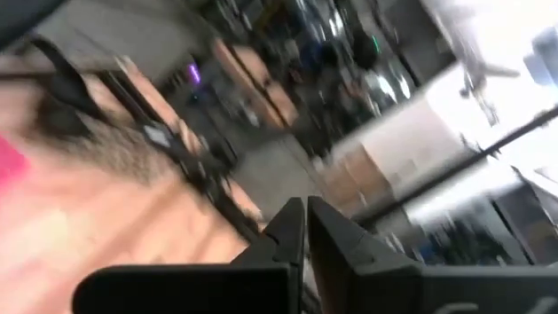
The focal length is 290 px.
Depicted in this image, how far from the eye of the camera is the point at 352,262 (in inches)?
2.37

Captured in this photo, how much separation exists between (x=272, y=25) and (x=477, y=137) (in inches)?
143.74

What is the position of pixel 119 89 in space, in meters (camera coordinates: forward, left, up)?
(0.739, 0.410, 0.174)

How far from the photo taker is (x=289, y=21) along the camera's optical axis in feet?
14.328

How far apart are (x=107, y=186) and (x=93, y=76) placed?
12.36 inches

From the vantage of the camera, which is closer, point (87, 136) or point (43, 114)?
point (43, 114)

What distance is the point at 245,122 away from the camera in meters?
3.045

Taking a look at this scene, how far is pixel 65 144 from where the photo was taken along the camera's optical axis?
0.538 meters

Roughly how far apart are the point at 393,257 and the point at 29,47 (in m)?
0.793

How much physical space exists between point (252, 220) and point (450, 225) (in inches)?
185.73

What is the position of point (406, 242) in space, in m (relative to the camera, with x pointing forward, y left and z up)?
(3.867, -1.740, -1.166)

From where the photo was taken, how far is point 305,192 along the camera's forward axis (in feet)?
14.132

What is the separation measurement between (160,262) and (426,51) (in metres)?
5.026

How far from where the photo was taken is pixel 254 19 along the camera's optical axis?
438.1cm

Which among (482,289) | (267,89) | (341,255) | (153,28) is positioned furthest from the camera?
(153,28)

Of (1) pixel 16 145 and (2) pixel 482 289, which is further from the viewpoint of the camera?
(1) pixel 16 145

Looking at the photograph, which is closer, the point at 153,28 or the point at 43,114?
the point at 43,114

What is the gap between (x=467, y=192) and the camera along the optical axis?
14.171ft

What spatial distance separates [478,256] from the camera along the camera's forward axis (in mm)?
4486

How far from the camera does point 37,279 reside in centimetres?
38.5

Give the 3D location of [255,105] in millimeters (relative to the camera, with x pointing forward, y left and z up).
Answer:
(2024, 161, 357)

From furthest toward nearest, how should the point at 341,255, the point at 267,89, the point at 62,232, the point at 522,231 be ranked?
the point at 522,231, the point at 267,89, the point at 62,232, the point at 341,255

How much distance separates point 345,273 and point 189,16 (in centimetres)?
521.3
